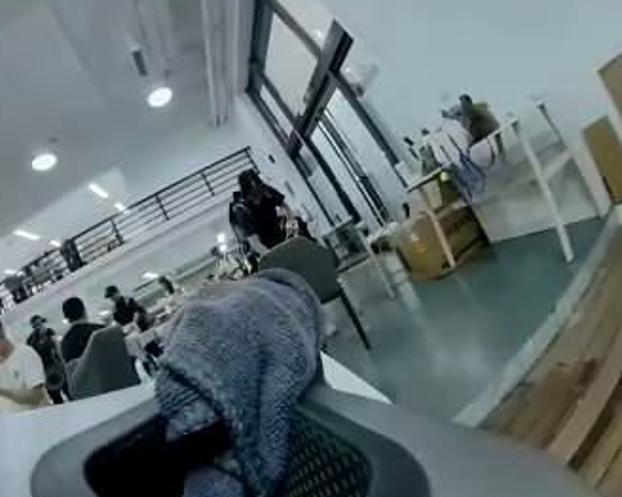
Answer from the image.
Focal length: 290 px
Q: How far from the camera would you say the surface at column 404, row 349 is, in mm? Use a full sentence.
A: Relative to the camera, the surface at column 404, row 349 sits at a depth of 1511 mm.
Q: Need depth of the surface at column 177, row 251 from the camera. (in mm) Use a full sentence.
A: The surface at column 177, row 251 sits 5699 mm from the camera.
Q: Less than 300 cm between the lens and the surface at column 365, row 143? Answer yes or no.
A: No
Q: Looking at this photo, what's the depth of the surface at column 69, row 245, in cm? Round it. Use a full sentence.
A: The camera is separated from the surface at column 69, row 245 by 493 cm.
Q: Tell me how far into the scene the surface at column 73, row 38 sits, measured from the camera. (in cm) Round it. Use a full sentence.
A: The surface at column 73, row 38 is at a depth of 281 cm.
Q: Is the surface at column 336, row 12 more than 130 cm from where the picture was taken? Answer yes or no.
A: Yes
